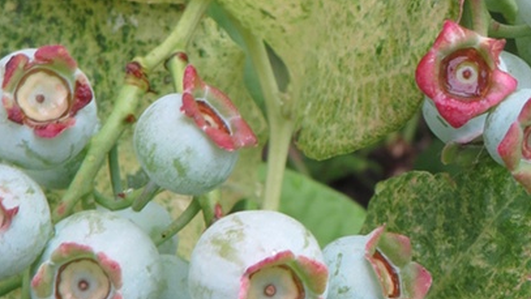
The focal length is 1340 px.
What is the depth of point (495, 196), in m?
0.099
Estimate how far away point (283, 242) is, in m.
0.092
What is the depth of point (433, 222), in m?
0.105
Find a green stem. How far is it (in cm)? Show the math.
Pixel: (273, 118)
Endpoints: (256, 34), (279, 205)
Apparent size = √((279 − 256)² + (205 − 34)²) = 173 px
Physical size ≈ 1.6 cm
Distance from the camera = focal length × physical size / apparent size = 1340 × 1.6 / 173 = 12.4 cm
